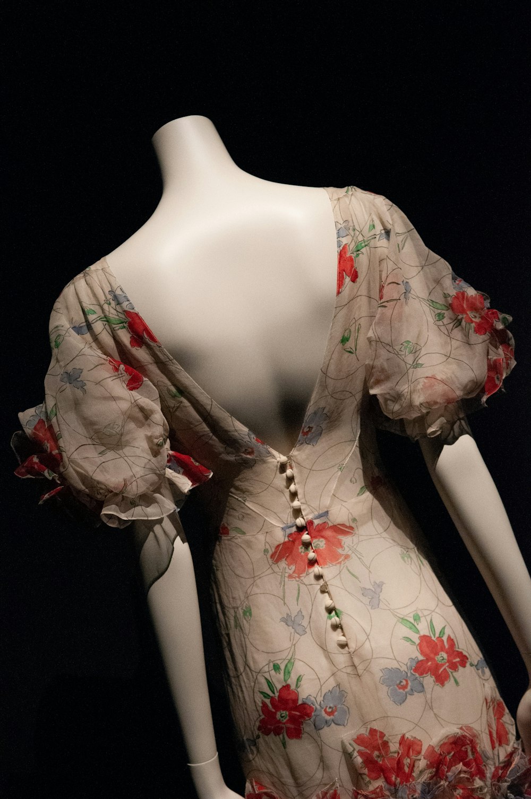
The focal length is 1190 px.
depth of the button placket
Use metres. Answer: 1.23 m
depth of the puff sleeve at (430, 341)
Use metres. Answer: 1.24 m
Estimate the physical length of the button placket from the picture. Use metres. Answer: 0.21 m
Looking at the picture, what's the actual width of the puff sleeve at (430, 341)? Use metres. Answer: 0.15 m
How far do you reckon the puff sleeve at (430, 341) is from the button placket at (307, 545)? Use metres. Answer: 0.25 m
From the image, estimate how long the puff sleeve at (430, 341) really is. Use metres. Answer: 0.26 m
